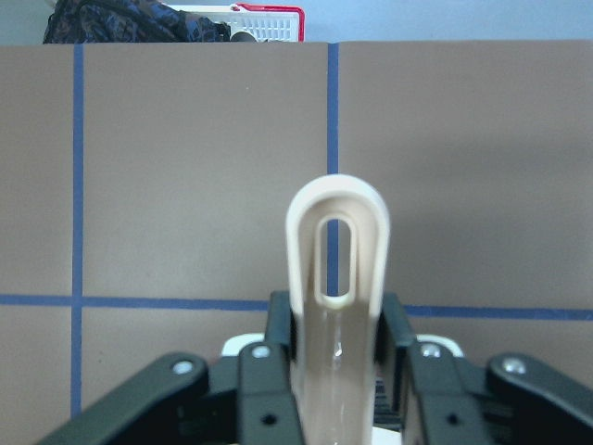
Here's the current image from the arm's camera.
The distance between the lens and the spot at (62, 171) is three hundred ninety-three millimetres.
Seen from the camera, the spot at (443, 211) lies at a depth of three hundred seventy-two millimetres.
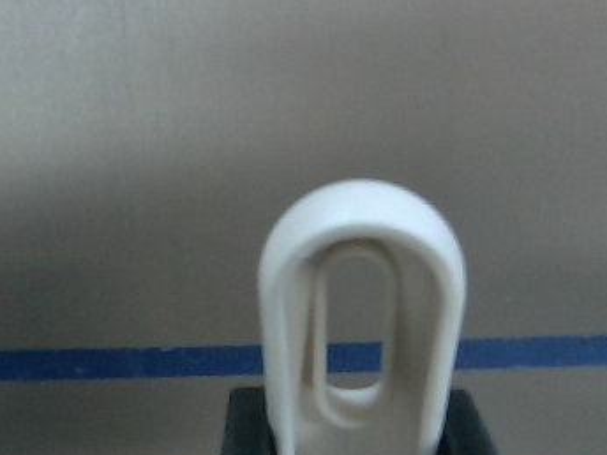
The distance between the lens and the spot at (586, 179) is two hundred forty-six millimetres.
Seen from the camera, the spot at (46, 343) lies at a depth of two hundred fifty-five millimetres.
